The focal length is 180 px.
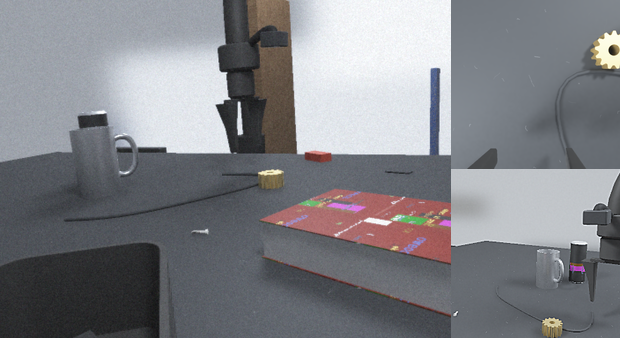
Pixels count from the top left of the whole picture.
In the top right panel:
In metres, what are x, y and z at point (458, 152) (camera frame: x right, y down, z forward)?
(-0.096, 0.084, 0.226)

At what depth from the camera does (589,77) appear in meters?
0.20

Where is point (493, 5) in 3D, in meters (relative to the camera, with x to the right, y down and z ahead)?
(-0.048, -0.091, 0.207)

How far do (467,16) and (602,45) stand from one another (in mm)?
155

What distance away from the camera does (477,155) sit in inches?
8.83

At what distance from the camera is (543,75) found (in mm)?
209

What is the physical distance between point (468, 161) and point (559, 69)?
160 millimetres

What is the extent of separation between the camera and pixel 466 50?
0.703 feet

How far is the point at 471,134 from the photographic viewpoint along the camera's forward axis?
0.22m

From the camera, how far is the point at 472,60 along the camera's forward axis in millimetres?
215

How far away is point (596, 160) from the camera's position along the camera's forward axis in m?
0.21

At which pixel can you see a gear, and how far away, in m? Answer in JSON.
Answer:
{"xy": [616, 48], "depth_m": 0.185}

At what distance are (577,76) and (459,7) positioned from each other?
159 mm

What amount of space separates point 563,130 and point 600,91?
0.209 ft

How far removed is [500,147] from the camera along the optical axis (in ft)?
0.72
